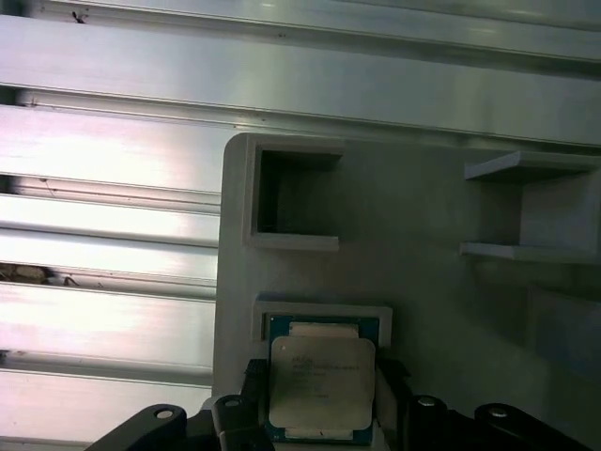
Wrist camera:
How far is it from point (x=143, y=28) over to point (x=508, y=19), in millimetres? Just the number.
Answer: 169
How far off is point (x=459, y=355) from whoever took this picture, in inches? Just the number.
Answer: 6.6
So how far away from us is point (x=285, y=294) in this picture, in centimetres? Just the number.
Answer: 16.2
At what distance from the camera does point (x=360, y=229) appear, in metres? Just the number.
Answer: 0.164
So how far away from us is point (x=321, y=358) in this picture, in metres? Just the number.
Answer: 0.151
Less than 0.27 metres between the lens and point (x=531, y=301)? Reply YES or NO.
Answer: YES
